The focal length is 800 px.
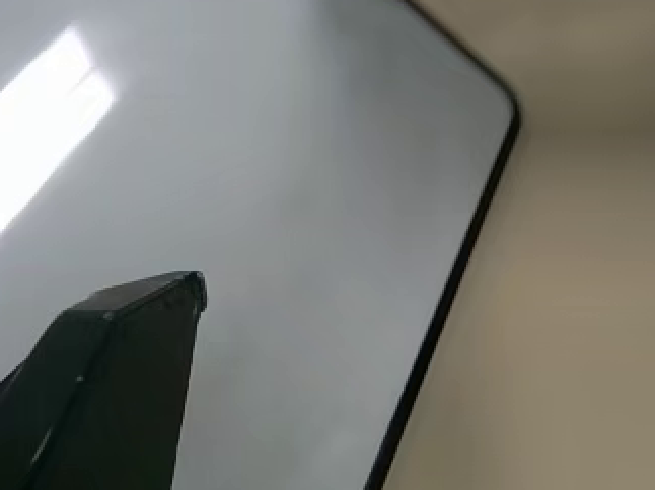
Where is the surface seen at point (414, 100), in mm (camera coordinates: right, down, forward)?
(29, -47, 258)

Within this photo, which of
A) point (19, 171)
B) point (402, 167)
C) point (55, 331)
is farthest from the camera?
point (402, 167)

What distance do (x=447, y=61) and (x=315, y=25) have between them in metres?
0.052

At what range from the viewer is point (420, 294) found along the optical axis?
230 millimetres

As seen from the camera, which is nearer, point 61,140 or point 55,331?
point 55,331

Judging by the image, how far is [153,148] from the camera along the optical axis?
0.670ft

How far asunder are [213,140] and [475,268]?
9.0 centimetres

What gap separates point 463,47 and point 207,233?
132 millimetres

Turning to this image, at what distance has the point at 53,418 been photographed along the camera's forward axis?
0.067 m

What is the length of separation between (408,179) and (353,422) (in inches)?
3.11

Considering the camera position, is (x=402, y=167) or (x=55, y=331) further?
(x=402, y=167)

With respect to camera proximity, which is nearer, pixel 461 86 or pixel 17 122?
pixel 17 122

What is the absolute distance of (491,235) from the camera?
25.6 cm

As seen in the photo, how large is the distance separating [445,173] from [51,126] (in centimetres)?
11.8

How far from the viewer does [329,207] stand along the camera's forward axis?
0.225m

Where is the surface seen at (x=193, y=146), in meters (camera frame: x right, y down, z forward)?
(-0.034, -0.025, 0.210)

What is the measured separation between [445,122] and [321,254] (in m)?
0.073

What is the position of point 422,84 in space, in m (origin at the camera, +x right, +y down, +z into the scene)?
(0.032, -0.054, 0.264)

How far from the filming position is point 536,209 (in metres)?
0.260

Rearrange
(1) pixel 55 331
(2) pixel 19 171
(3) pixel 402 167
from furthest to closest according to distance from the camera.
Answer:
(3) pixel 402 167
(2) pixel 19 171
(1) pixel 55 331

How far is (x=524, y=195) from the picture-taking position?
10.41 inches

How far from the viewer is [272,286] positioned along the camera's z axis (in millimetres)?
207

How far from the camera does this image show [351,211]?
0.229 meters
